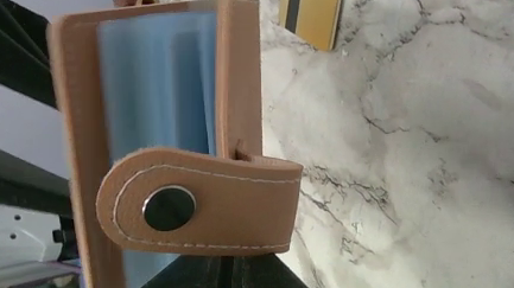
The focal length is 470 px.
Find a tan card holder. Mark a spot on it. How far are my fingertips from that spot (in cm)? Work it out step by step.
Where the fingertips would meet: pixel (235, 221), depth ≈ 14.9 cm
Tan card holder: pixel (245, 192), depth ≈ 9.3 cm
Forward = object depth - fingertip depth = 9.3 - 14.9 = -5.6 cm
Right of the fingertips ≈ 0.4 cm
Down from the fingertips ≈ -1.3 cm
Total distance = √(forward² + right² + down²) = √((-5.6)² + 0.4² + (-1.3)²) = 5.8 cm
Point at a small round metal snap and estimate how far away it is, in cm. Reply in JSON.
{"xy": [171, 205], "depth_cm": 8.8}
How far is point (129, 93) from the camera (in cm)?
12.3
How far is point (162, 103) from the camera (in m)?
0.12
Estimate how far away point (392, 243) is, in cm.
23.5
